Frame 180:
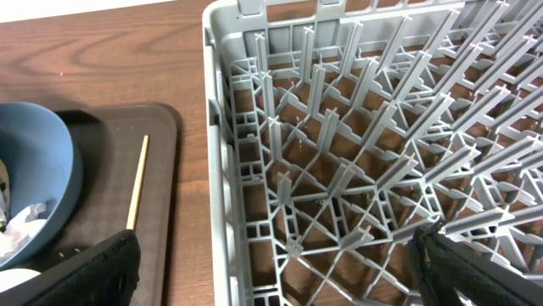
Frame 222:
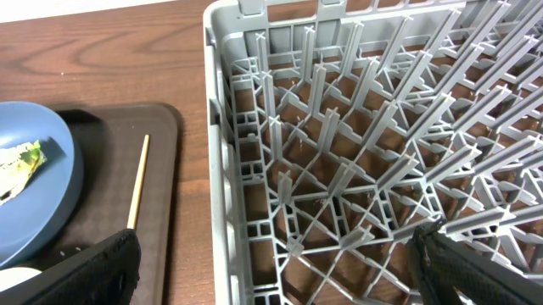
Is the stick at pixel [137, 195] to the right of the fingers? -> Nope
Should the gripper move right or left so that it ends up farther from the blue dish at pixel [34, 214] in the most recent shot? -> Right
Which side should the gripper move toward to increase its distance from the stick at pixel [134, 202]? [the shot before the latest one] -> Right
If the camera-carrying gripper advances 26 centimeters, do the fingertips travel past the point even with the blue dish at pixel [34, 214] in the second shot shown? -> Yep
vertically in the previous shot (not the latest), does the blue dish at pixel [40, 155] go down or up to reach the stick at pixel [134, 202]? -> Down
